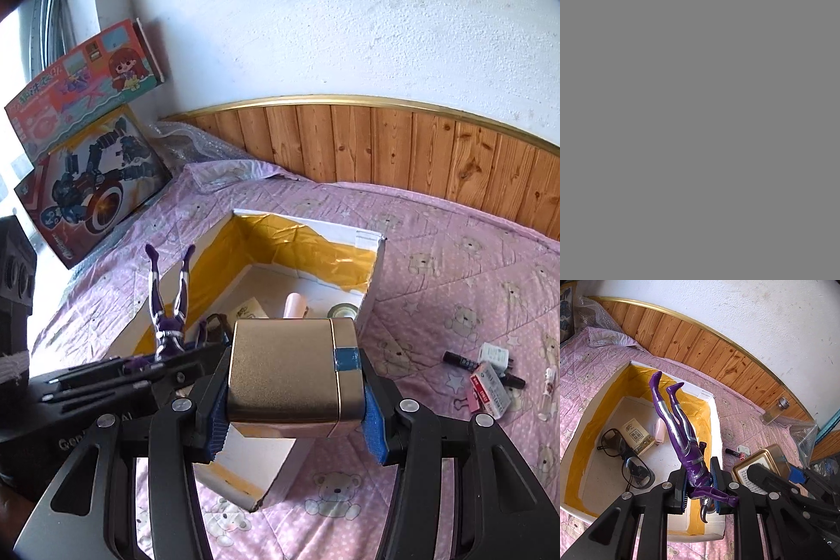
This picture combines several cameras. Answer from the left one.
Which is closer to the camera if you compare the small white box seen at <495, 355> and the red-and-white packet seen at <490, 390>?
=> the red-and-white packet
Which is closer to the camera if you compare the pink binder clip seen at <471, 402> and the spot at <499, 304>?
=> the pink binder clip seen at <471, 402>
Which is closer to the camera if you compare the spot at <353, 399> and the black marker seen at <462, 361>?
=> the spot at <353, 399>
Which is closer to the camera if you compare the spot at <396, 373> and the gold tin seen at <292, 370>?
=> the gold tin seen at <292, 370>
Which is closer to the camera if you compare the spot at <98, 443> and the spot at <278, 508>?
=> the spot at <98, 443>
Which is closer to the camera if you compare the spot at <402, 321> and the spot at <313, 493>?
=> the spot at <313, 493>
